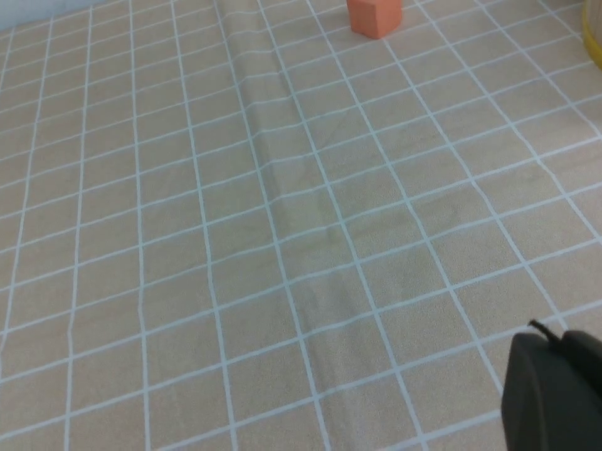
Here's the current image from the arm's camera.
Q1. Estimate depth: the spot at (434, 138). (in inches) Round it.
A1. about 17 in

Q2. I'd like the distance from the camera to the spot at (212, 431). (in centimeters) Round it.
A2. about 31 cm

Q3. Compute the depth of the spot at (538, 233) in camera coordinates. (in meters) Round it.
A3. about 0.35 m

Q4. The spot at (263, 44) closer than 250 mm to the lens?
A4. nope

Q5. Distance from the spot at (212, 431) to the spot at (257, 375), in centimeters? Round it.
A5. about 4 cm

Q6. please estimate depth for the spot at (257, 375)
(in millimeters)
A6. about 329 mm

